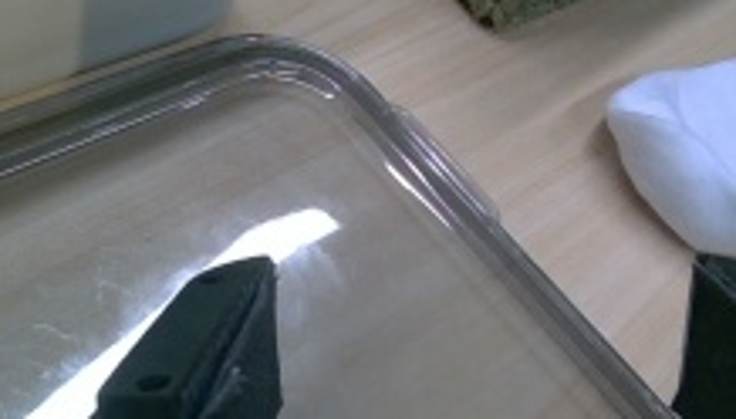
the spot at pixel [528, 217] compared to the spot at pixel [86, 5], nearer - the spot at pixel [86, 5]
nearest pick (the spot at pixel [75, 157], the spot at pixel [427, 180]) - the spot at pixel [75, 157]
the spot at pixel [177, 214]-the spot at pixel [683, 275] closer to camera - the spot at pixel [177, 214]
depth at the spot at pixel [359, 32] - 215 mm
